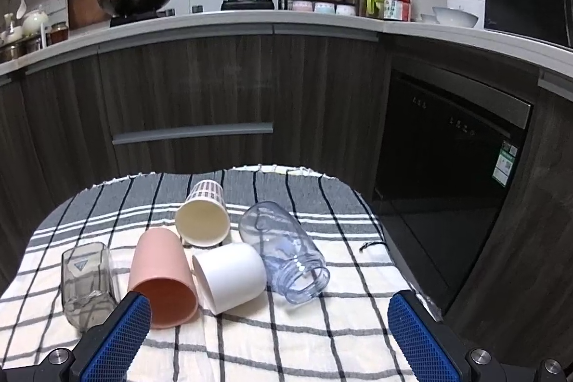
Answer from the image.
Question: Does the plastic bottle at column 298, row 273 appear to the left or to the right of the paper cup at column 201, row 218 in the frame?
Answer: right

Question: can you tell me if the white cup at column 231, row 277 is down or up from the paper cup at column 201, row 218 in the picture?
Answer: down

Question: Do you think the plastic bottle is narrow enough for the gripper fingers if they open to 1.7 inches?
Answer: nope

